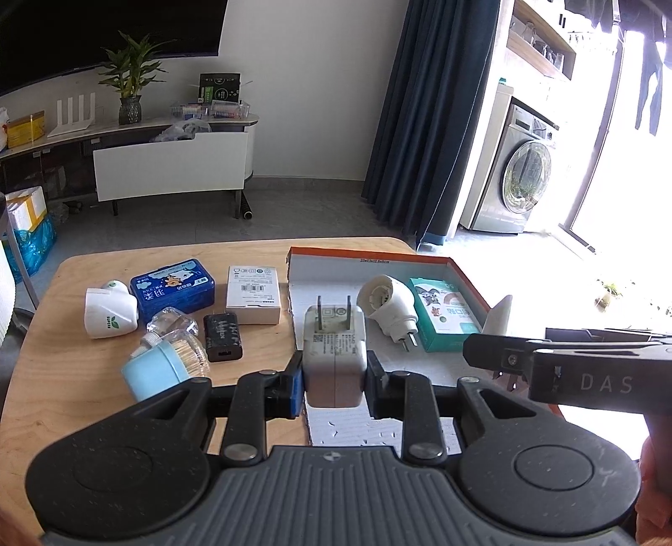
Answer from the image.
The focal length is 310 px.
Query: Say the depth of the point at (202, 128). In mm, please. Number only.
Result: 953
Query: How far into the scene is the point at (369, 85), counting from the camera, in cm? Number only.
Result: 138.0
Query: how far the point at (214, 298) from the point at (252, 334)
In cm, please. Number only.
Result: 6.7
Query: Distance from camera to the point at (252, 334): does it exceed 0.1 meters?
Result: Yes
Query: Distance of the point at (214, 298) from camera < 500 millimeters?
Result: Yes
